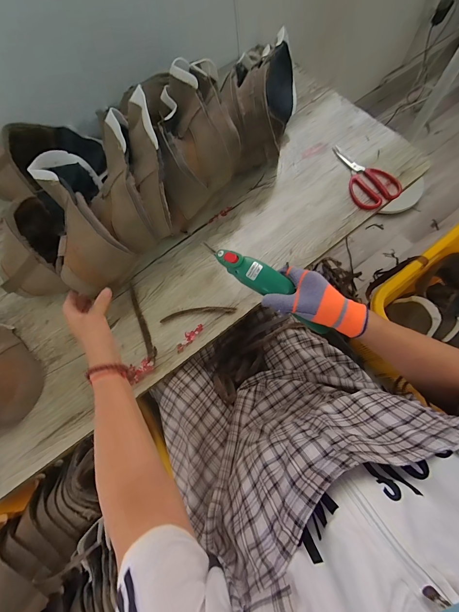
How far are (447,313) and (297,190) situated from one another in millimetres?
646

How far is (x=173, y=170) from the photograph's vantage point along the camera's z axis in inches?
19.45

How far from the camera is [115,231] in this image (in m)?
0.473

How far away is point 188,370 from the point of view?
528 mm

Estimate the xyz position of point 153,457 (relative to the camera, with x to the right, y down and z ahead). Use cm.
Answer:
(-10.3, 20.4, 37.5)

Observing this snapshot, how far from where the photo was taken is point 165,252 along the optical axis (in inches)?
23.55

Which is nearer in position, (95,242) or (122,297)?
(95,242)

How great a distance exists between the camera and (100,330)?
424mm

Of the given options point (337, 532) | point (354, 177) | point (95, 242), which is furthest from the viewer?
point (354, 177)

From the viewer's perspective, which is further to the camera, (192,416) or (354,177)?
(354,177)

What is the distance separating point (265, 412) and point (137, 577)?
31.2 cm

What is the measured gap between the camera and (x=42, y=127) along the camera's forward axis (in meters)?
0.623

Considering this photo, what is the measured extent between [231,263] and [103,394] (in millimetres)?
263

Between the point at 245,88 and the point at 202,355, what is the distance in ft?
1.729

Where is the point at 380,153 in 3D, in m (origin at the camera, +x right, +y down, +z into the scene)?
(0.362, -0.365, 0.669)

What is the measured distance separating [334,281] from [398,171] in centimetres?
50.2

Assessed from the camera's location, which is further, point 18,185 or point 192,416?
point 18,185

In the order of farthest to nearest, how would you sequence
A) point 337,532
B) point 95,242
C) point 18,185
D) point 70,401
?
point 18,185 > point 70,401 > point 95,242 > point 337,532

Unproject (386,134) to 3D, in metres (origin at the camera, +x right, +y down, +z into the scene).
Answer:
(0.388, -0.423, 0.687)

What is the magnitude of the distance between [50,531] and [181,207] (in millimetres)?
743

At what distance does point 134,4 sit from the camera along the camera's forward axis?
598mm

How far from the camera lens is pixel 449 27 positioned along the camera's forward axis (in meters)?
1.228

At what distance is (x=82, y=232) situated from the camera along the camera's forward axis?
1.476ft
